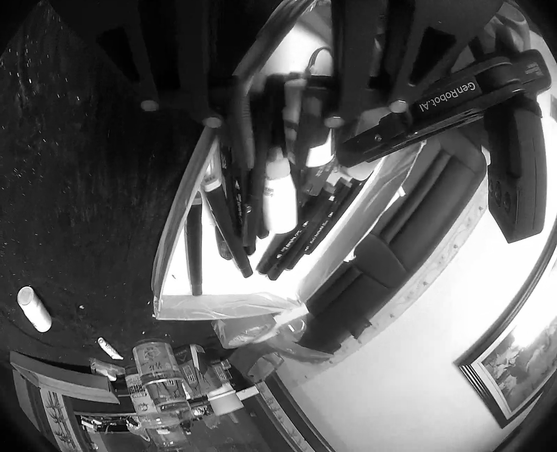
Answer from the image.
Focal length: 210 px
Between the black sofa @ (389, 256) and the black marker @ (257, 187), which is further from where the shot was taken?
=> The black sofa.
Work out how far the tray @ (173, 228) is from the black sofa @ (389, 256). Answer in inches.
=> ~42.3 inches.
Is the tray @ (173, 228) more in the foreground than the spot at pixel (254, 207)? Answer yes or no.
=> Yes.
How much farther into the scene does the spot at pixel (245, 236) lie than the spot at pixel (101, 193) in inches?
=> ~2.8 inches.
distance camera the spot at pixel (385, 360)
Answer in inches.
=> ~41.1 inches.
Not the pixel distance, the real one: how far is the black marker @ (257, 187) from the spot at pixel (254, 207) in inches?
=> ~0.8 inches.
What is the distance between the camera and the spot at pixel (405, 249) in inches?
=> ~37.1 inches.
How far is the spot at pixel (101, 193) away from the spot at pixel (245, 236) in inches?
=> ~5.3 inches.
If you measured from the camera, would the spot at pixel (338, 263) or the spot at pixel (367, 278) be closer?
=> The spot at pixel (338, 263).
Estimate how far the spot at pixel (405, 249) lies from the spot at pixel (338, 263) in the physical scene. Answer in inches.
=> ~34.1 inches.
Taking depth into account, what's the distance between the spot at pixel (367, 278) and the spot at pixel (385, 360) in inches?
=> ~26.1 inches.
